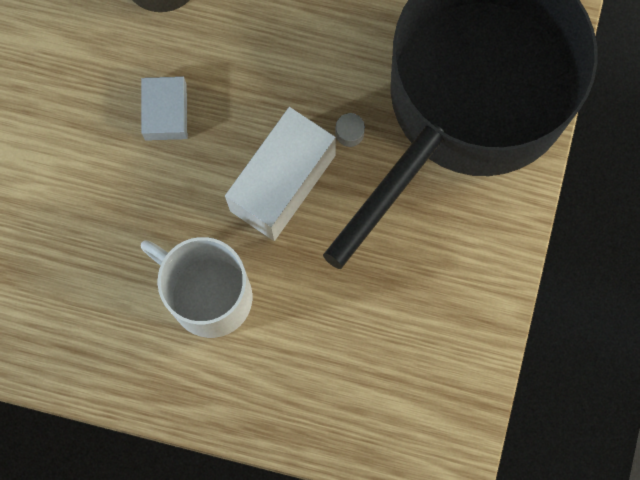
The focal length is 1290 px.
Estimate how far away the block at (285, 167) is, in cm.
131.2
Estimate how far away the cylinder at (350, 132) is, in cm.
132.9
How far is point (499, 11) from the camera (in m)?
1.390
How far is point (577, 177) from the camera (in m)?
2.079
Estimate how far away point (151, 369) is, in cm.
132.2
